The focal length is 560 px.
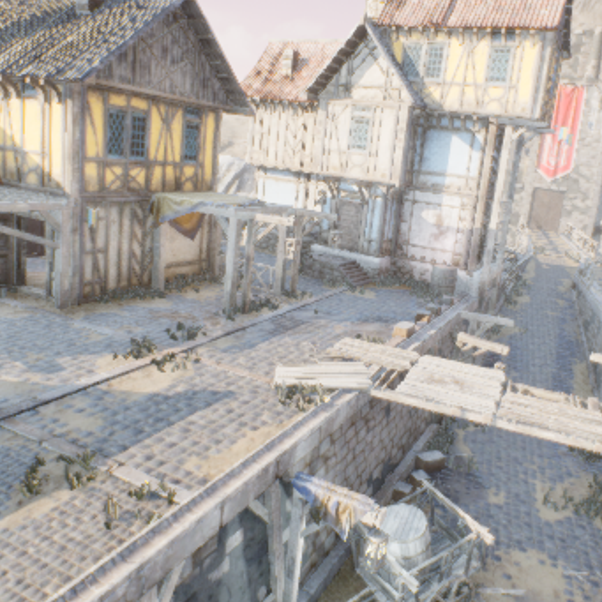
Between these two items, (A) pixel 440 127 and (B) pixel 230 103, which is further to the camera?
(A) pixel 440 127

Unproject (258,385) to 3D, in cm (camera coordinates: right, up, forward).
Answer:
(-82, -172, 1202)

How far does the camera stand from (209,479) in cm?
866

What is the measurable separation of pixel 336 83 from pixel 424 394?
15435 mm

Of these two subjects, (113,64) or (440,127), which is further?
(440,127)

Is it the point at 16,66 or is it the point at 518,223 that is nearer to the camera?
the point at 16,66

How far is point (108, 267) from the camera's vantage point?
16952 millimetres

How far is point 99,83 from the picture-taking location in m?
14.8

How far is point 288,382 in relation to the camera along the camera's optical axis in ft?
39.4

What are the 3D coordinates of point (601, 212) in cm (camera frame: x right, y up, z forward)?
(2867, 844, 5058)

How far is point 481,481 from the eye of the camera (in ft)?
49.7

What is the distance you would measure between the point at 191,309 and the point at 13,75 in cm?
748

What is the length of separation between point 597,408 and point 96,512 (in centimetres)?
974

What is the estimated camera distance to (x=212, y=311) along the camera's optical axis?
16.8m

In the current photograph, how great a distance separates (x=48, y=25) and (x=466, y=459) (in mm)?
17215

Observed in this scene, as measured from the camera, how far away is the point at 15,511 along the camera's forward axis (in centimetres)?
779

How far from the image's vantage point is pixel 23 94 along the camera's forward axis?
1553 centimetres

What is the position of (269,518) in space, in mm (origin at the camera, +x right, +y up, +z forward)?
(-458, -3481, 9472)

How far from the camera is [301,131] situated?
24995mm

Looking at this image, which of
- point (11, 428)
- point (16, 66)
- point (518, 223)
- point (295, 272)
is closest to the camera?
point (11, 428)

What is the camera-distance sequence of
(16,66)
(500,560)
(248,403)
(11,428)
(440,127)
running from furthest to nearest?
(440,127)
(16,66)
(500,560)
(248,403)
(11,428)

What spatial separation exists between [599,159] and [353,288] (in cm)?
3962

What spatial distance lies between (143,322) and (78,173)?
13.9ft
